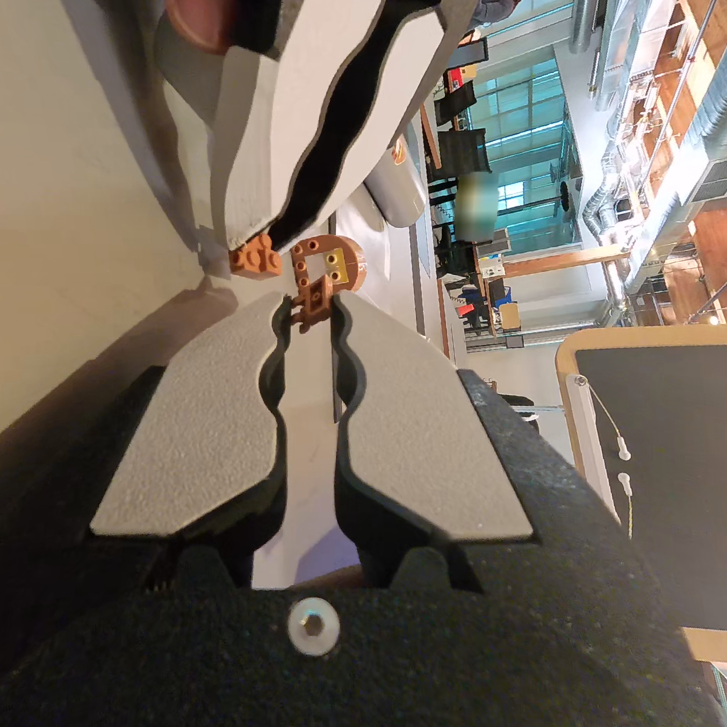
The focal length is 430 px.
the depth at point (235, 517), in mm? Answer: 67 millimetres
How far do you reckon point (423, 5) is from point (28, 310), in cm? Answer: 14 centimetres
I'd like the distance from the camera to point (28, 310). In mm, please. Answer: 81 millimetres
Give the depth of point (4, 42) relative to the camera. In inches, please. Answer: 3 inches
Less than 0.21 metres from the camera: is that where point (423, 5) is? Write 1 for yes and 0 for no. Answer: 1
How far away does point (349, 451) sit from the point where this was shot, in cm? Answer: 8 centimetres
